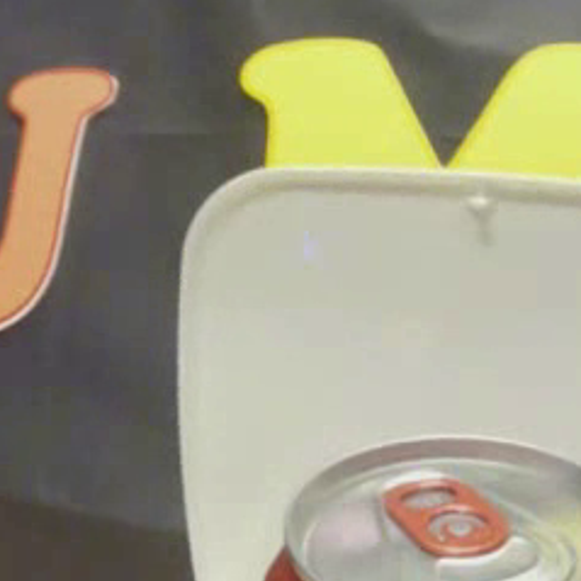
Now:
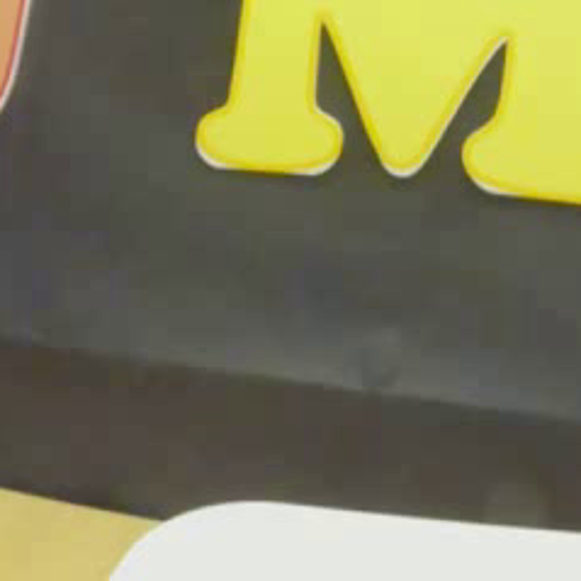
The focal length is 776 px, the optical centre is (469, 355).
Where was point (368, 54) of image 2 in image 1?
hidden
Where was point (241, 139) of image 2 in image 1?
hidden
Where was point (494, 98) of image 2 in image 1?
hidden
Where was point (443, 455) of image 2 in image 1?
out of view
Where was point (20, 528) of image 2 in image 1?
out of view
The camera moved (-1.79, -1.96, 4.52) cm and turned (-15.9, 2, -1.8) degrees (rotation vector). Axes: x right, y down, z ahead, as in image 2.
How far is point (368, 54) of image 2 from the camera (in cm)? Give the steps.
Match in image 1: hidden, so can't triangulate
Depth ≈ 50.3 cm
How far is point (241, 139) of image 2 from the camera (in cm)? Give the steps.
Match in image 1: hidden, so can't triangulate
Depth ≈ 53.1 cm
